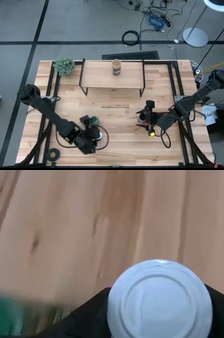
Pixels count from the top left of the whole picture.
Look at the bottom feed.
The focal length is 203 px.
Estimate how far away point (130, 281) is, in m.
0.09
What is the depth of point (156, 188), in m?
0.26
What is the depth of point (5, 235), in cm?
25.2
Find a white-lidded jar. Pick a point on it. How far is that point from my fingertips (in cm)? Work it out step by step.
Where the fingertips would meet: pixel (153, 296), depth ≈ 11.0 cm
White-lidded jar: pixel (159, 311), depth ≈ 8.3 cm
Forward = object depth - fingertip depth = 8.3 - 11.0 = -2.7 cm
Right of the fingertips ≈ 0.0 cm
Down from the fingertips ≈ 0.1 cm
Straight-line distance = √(forward² + right² + down²) = √((-2.7)² + 0.0² + 0.1²) = 2.7 cm
